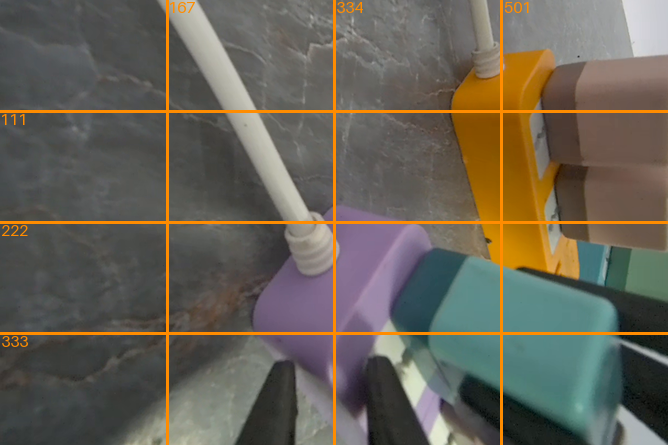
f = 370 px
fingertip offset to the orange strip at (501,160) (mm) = right by 87 / up by 13 / forward by 96
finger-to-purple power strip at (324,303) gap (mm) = 19
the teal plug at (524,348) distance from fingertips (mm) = 49
